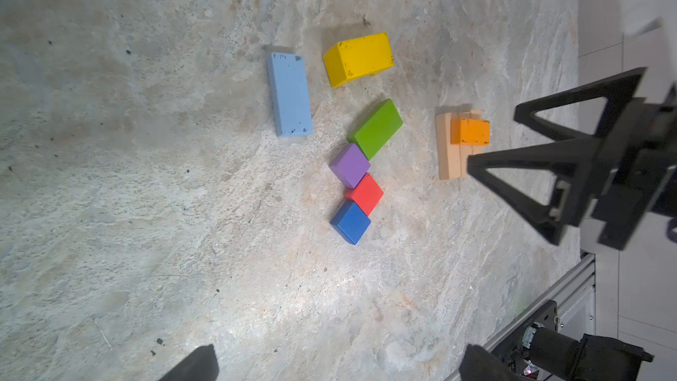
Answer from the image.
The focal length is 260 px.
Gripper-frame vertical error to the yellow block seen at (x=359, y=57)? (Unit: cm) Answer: Up: 9.5 cm
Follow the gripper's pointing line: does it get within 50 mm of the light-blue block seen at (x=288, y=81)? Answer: No
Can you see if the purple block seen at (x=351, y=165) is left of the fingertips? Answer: No
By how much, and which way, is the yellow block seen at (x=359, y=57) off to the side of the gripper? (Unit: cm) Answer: Right: 2.1 cm
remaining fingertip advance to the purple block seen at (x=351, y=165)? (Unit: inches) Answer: 7.2 in
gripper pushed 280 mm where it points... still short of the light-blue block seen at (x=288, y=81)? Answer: No
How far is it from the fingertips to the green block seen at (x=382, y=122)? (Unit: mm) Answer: 224 mm
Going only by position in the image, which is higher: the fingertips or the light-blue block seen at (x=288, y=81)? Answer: The light-blue block seen at (x=288, y=81)
